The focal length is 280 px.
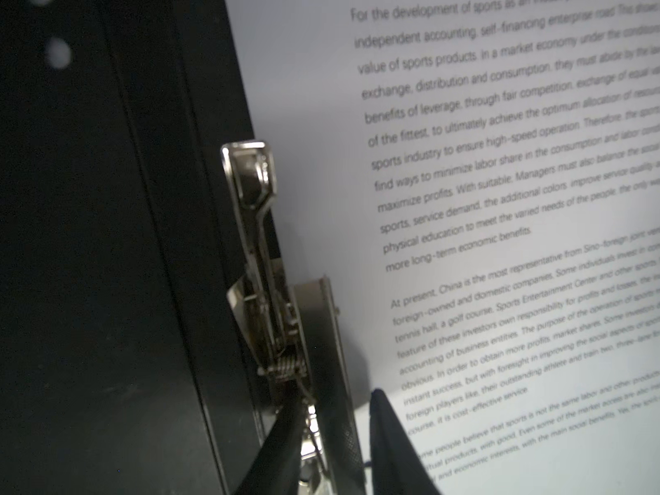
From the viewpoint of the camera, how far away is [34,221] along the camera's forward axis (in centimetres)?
8.2

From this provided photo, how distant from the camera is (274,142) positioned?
0.270 ft

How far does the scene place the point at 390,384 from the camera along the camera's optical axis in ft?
0.336

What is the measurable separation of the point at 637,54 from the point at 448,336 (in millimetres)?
111

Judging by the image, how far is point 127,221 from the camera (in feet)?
0.277

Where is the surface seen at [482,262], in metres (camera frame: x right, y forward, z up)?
(0.055, 0.098, -0.005)

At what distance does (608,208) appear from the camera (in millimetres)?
101

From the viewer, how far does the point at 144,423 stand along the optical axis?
3.81 inches

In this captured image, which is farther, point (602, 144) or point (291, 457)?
point (602, 144)

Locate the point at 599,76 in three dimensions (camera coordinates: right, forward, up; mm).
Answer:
(90, 91, 54)

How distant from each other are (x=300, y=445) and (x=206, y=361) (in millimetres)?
39

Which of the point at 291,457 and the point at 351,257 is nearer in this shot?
the point at 291,457

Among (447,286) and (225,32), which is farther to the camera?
(447,286)

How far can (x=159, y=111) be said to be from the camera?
3.09 inches

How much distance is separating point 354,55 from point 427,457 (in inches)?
5.49

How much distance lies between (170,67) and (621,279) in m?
0.173

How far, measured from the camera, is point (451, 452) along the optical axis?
11.3 centimetres

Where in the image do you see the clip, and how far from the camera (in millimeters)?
(258, 239), 84 millimeters
